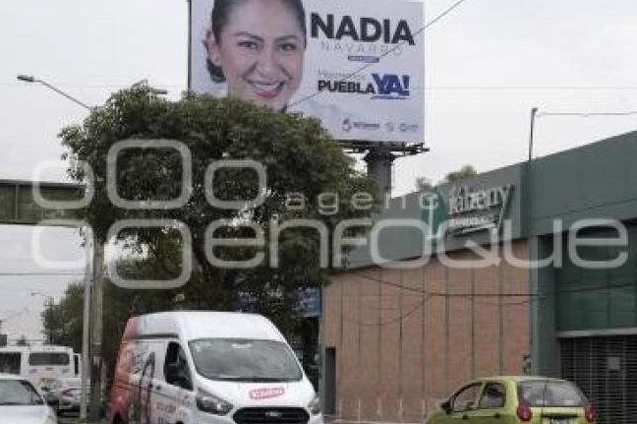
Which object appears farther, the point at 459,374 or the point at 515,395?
the point at 459,374

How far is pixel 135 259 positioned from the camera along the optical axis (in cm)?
3770

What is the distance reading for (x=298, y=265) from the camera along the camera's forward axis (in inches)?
910

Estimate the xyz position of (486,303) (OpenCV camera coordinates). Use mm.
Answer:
(5012, 2734, 34476)

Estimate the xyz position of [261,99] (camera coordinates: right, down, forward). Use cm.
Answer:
(-216, -428, 4396)

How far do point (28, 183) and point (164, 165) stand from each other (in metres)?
15.1

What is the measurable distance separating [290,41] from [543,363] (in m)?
18.0

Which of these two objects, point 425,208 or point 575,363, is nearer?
point 575,363

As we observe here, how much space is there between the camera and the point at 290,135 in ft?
75.5

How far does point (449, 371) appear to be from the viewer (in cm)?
3597

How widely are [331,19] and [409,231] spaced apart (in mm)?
10291

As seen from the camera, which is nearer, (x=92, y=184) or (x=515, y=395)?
(x=515, y=395)

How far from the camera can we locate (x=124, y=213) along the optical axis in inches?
928

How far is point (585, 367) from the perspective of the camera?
3140 centimetres

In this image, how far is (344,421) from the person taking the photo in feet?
140

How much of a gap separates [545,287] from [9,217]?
16.8 metres

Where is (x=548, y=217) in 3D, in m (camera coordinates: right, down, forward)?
(6.36, 0.16, 31.94)

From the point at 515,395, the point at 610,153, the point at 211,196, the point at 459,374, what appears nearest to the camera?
the point at 515,395

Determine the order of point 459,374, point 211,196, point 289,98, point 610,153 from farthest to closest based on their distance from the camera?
point 289,98 → point 459,374 → point 610,153 → point 211,196

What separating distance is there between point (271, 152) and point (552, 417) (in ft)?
28.4

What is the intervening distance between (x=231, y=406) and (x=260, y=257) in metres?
7.94

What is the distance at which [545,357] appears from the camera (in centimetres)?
3186

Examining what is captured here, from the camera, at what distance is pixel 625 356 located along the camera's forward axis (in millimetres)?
29826
